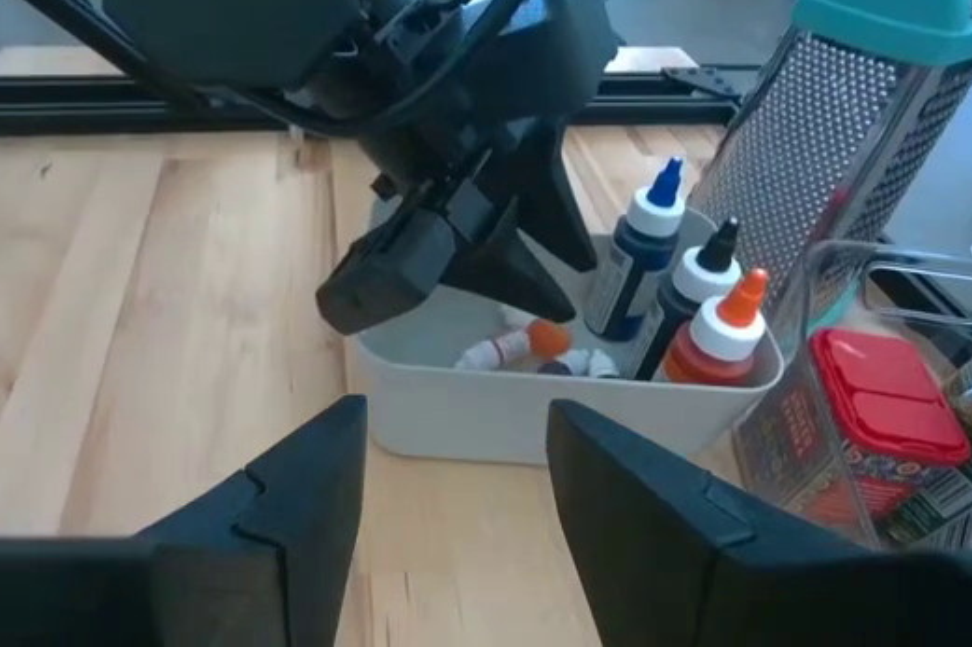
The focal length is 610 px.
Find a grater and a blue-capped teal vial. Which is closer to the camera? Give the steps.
Grater: pixel (859, 94), depth ≈ 29.5 cm
Blue-capped teal vial: pixel (635, 258), depth ≈ 33.2 cm
Comparison: 29.5 < 33.2
Answer: grater
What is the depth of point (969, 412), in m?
0.252
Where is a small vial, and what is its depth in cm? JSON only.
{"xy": [543, 340], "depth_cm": 35.9}
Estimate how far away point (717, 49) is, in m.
2.845
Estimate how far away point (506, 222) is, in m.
0.242
